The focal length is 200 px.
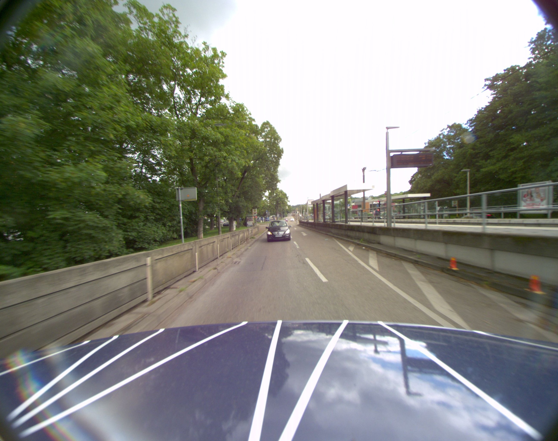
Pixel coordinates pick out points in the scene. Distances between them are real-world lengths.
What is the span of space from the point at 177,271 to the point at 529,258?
23.4 ft

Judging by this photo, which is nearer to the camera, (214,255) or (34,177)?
(34,177)

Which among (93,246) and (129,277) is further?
(93,246)

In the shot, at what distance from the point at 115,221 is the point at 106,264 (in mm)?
2155

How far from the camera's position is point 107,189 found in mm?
6760

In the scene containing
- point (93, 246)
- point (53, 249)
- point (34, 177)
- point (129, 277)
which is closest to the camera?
point (129, 277)

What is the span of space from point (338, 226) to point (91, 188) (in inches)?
545

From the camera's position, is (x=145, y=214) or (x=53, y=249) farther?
(x=145, y=214)

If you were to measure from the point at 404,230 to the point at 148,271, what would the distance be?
9.28 m

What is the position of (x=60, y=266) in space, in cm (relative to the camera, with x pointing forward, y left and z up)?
(516, 579, -114)

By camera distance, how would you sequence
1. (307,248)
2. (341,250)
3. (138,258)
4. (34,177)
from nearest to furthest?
(34,177) → (138,258) → (341,250) → (307,248)

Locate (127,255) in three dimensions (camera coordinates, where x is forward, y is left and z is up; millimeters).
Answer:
(8385, 6541, -1392)

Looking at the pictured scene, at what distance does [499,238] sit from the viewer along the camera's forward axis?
16.0ft

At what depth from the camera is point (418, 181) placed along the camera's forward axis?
35.2 meters

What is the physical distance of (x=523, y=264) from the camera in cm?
372

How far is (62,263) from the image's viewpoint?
17.0 ft

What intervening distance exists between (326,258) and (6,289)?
29.3 feet

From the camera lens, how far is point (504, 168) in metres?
19.1

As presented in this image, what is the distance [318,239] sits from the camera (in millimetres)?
15114

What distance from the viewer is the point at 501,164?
1951cm

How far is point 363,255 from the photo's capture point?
28.0ft

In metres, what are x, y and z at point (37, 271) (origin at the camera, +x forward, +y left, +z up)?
(5.25, 6.49, -1.31)

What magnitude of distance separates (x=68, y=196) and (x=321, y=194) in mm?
47244
